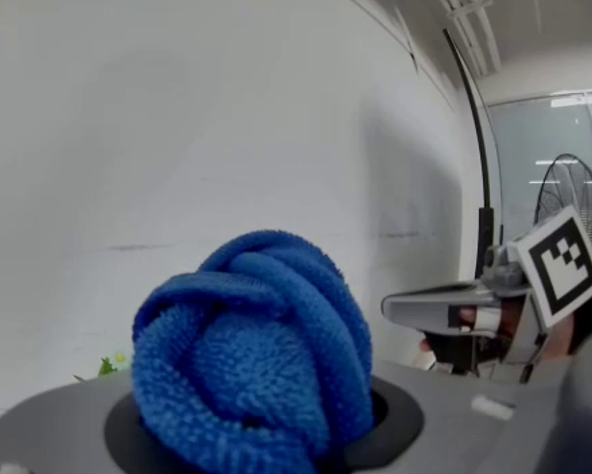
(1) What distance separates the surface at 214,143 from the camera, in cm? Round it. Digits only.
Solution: 33
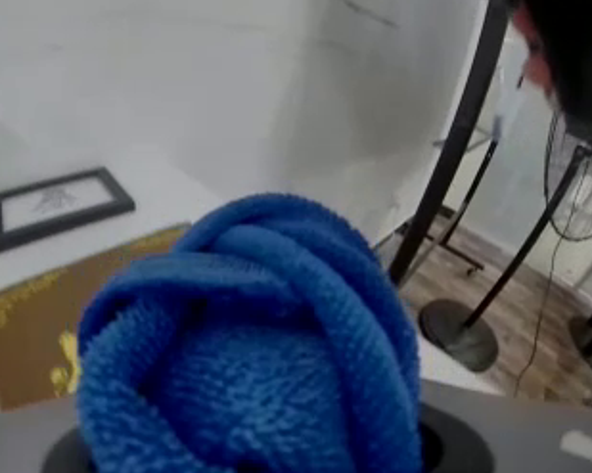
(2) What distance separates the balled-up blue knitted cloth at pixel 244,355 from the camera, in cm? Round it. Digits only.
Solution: 6
